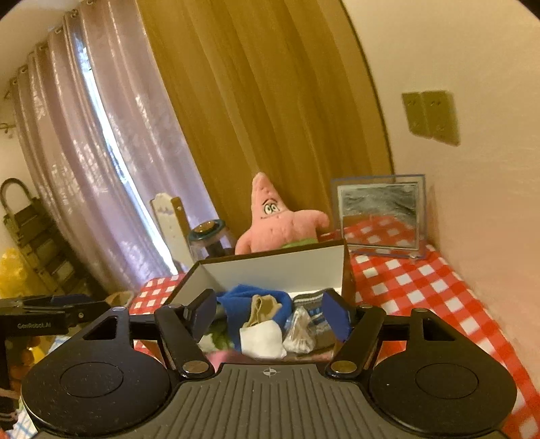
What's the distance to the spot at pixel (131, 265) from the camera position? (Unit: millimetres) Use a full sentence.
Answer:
The spot at pixel (131, 265) lies at roughly 1844 mm from the camera.
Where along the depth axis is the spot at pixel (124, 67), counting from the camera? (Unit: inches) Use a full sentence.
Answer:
The camera is separated from the spot at pixel (124, 67) by 45.3 in.
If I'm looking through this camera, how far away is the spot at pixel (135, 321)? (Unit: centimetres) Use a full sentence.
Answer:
Seen from the camera, the spot at pixel (135, 321) lies at a depth of 8.1 cm.
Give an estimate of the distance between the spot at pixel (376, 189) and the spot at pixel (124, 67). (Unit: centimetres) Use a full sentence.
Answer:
In the real scene, the spot at pixel (376, 189) and the spot at pixel (124, 67) are separated by 164.4 cm, point to point.
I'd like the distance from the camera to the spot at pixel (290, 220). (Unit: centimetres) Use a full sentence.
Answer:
From where the picture was taken, the spot at pixel (290, 220) is about 57.3 cm away.
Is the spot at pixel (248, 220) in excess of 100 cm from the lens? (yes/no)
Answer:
no
